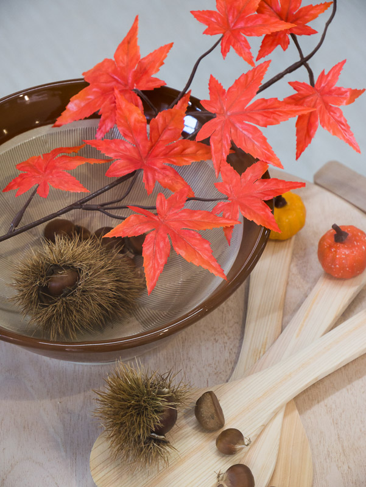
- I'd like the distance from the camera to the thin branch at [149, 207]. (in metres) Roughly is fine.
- Along the camera's viewing axis, the thin branch at [149, 207] is 0.46 metres out.
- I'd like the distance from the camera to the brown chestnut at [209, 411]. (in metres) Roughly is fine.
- Along the camera's viewing axis, the brown chestnut at [209, 411] is 0.49 metres out.
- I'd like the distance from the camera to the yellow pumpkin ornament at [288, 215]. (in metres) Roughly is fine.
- Along the camera's viewing axis, the yellow pumpkin ornament at [288, 215] is 0.58 metres out.
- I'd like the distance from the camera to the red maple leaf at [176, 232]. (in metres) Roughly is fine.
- Along the camera's viewing axis, the red maple leaf at [176, 232] is 0.44 metres out.
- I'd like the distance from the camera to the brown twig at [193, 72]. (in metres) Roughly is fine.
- Along the camera's viewing axis, the brown twig at [193, 72] is 0.48 metres out.
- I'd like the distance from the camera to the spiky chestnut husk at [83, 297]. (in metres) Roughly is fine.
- Along the camera's viewing axis, the spiky chestnut husk at [83, 297] is 0.49 metres out.
